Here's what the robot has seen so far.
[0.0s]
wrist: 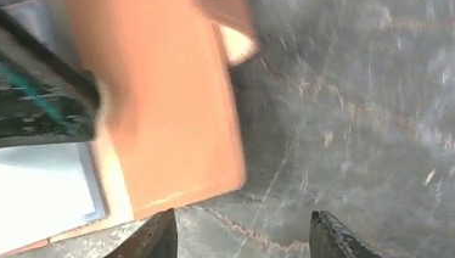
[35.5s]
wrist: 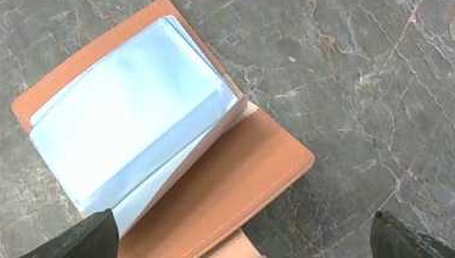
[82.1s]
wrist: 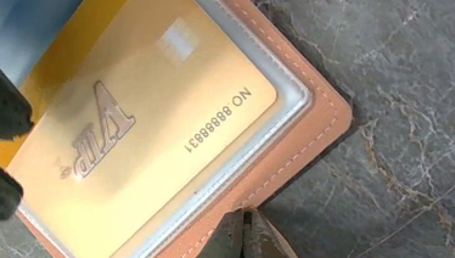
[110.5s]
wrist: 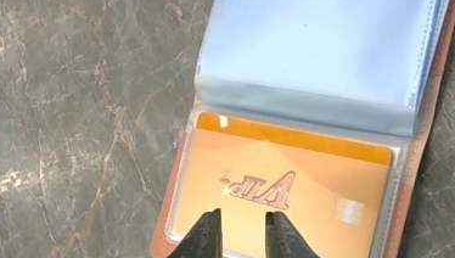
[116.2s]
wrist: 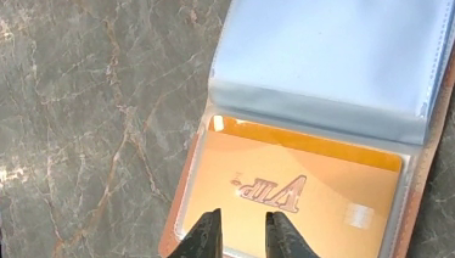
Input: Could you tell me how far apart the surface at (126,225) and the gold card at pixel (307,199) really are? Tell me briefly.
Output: 9.8 cm
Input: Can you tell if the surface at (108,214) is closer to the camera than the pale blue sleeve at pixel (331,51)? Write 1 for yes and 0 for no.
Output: 0
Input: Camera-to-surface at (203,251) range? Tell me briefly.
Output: Around 10.9 cm.
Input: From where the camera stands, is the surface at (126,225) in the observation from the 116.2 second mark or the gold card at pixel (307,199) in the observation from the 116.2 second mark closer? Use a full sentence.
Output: The gold card at pixel (307,199) in the observation from the 116.2 second mark is nearer.
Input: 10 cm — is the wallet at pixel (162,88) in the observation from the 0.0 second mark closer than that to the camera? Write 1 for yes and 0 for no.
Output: 0
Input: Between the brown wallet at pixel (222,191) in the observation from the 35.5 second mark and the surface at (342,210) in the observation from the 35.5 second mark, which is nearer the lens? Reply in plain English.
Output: The brown wallet at pixel (222,191) in the observation from the 35.5 second mark, I think.
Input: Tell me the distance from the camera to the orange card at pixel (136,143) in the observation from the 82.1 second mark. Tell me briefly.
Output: Approximately 15.1 cm.
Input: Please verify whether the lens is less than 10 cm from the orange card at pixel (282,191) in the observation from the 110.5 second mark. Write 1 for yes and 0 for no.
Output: 0
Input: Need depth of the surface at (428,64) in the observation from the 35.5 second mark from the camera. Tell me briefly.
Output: That's 27.5 cm.
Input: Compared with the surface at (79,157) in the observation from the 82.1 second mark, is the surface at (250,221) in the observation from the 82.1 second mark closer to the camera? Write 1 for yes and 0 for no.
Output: 1
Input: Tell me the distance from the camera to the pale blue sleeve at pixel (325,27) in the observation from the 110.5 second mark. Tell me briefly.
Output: Somewhere near 20.5 cm.
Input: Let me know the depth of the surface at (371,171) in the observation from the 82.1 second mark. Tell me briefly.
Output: Depth: 13.8 cm.
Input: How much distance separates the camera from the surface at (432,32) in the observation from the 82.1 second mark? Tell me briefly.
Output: Around 12.6 cm.
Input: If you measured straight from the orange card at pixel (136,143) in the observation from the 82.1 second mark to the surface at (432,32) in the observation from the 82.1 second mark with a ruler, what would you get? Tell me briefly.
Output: Best guess: 8.4 cm.
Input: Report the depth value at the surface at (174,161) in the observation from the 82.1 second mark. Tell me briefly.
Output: About 14.9 cm.
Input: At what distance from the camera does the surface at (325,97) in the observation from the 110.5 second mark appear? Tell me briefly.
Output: Looks like 20.2 cm.
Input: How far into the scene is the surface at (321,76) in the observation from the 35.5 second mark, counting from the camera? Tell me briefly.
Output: Its depth is about 27.9 cm.
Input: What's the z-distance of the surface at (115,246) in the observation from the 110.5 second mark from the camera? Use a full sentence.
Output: The camera is 25.7 cm from the surface at (115,246) in the observation from the 110.5 second mark.
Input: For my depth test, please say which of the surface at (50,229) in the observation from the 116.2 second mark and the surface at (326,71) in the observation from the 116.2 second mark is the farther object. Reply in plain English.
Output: Looks like the surface at (50,229) in the observation from the 116.2 second mark.
